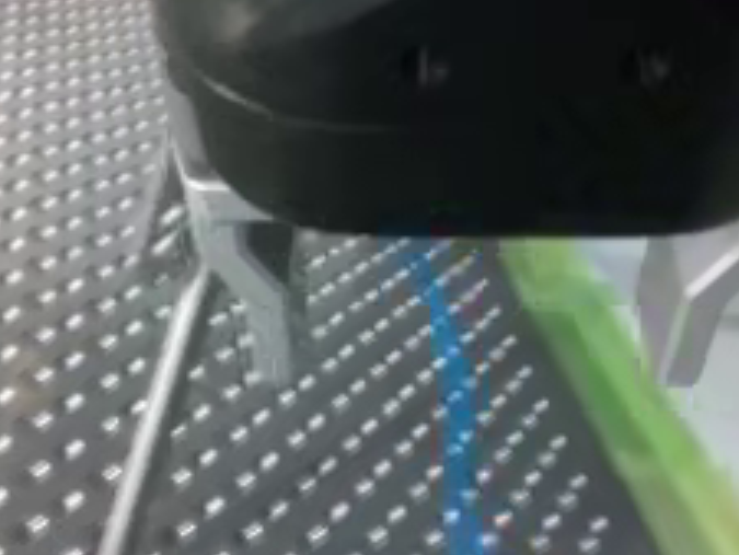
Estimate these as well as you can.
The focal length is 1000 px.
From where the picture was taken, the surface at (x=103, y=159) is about 43.4 centimetres away.
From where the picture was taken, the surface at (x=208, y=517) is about 29.3 centimetres away.
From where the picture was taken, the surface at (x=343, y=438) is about 34.1 centimetres away.
